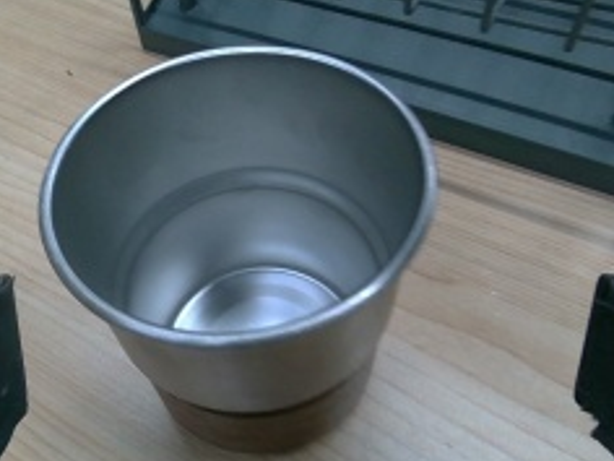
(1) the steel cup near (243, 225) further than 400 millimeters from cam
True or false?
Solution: False.
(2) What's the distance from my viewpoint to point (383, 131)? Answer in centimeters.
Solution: Approx. 12.7 centimeters.
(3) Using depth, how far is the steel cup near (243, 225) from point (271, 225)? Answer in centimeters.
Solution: Approx. 0.9 centimeters.
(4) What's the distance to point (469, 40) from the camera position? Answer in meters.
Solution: Approx. 0.233 meters.
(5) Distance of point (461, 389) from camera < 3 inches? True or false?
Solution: False.
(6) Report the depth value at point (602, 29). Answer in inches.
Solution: Approx. 8.9 inches.
